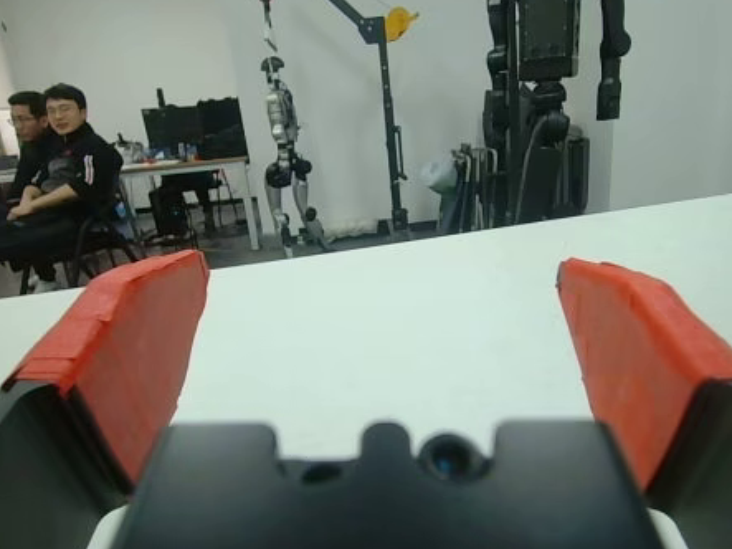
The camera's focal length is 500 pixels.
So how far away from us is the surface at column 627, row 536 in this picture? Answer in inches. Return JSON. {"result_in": 1.8}
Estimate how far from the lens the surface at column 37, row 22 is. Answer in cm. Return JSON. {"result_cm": 443.5}
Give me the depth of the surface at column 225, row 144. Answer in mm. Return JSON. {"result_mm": 3328}
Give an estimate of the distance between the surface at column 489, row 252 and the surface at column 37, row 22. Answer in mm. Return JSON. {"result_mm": 5273}
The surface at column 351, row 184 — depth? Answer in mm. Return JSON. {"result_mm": 3130}
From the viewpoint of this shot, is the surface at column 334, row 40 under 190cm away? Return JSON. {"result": false}
